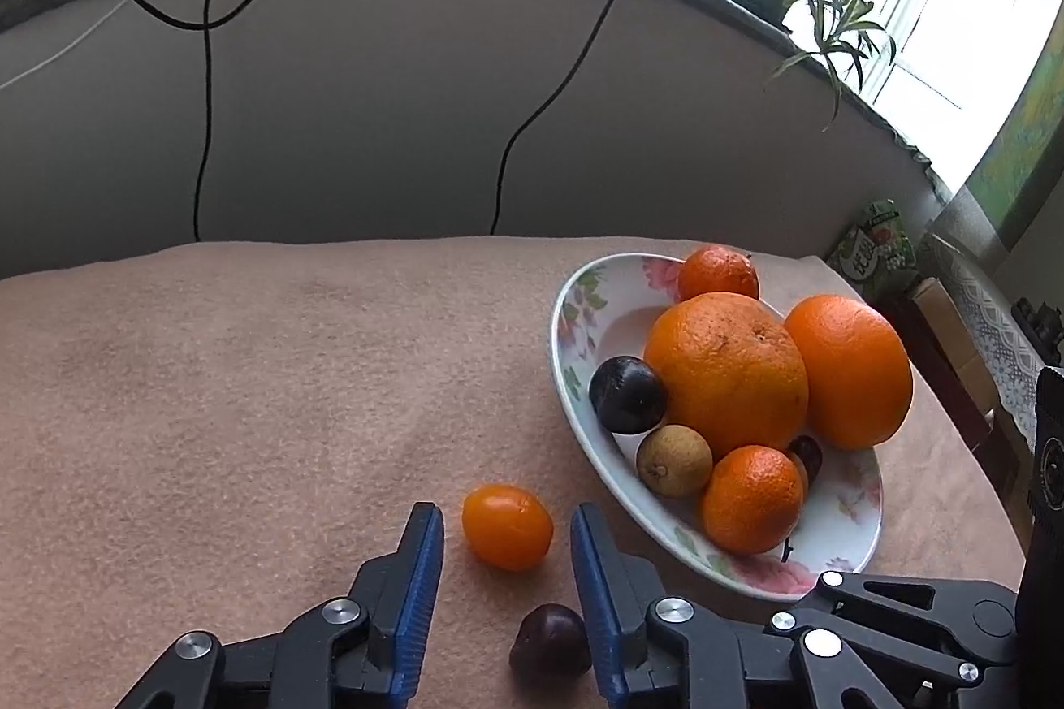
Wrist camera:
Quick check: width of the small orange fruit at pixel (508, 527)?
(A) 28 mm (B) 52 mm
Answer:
(A)
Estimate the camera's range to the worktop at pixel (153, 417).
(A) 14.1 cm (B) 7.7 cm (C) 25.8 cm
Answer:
(A)
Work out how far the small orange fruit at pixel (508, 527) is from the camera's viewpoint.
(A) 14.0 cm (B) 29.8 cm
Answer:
(A)
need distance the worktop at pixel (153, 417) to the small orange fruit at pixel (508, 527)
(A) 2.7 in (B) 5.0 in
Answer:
(B)
